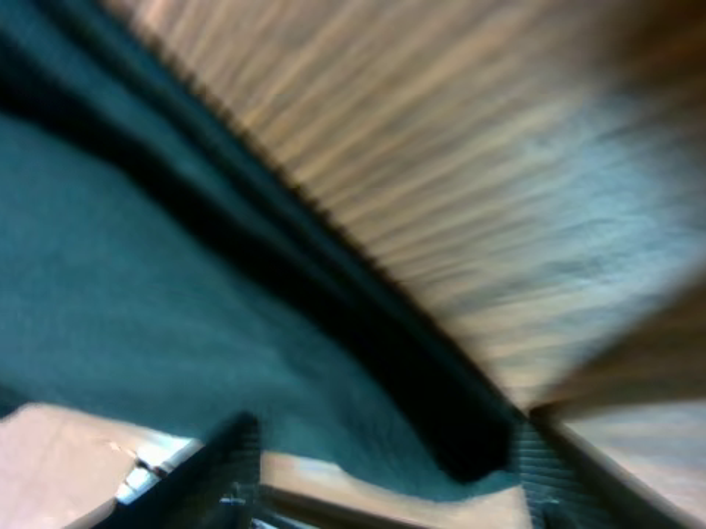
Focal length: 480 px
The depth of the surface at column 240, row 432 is 81 mm.
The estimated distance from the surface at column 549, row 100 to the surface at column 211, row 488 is 64 mm.
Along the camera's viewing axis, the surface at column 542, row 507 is 78 mm out.
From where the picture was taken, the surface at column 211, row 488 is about 67 mm away.
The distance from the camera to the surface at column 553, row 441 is 74 mm.
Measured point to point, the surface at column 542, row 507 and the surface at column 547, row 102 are 68 mm apart.
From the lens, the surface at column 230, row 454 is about 74 mm away.
